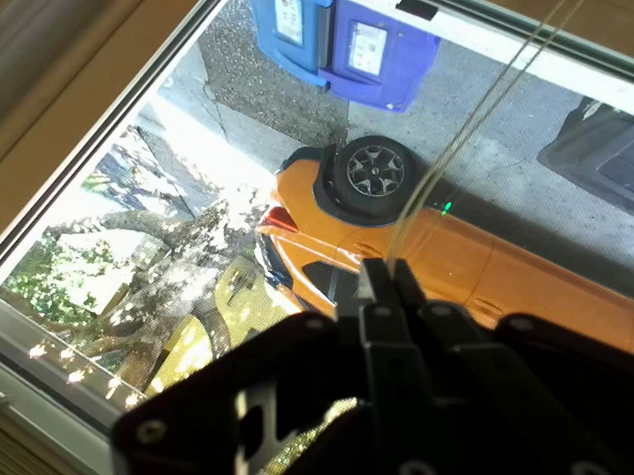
> Which sits in front relative to the camera, point <518, 29> or point <230, 431>? Answer in a sentence.
Between point <518, 29> and point <230, 431>, the lens is nearest to point <230, 431>.
> Which sits in front relative to the camera, point <2, 148> or point <593, 81>? Answer in a sentence.
Between point <2, 148> and point <593, 81>, the lens is nearest to point <2, 148>.
> Which sits in front relative to the camera, point <491, 22> or point <64, 103>? Answer in a sentence.
Between point <491, 22> and point <64, 103>, the lens is nearest to point <64, 103>.
> What is the depth value of point <612, 41>? Answer in a sentence.
As far as I can tell, point <612, 41> is 338 mm from the camera.
> Could you tell me how far apart point <230, 431> and point <491, 22> really are? Answer in a sentence.
Measured in 3D, the distance from point <230, 431> to point <491, 22> is 385 mm.
> Estimate how far point <518, 29> lies from point <2, 148> in the physical scene. Answer in a sentence.
distance from point <2, 148> to point <518, 29> is roughly 366 mm
